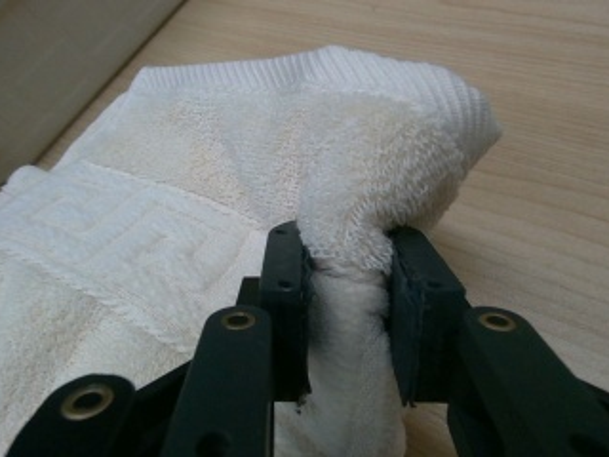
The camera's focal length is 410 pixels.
Operator: Give the depth of the point at (372, 99) relative to the camera. Answer in metres.
Robot: 0.100 m
Operator: Determine the distance from the point at (471, 294) to the point at (558, 128). Answer in metres.
Robot: 0.077 m
Operator: Tell me the distance from the viewpoint to the point at (581, 187). Answer in metres.
Robot: 0.147 m
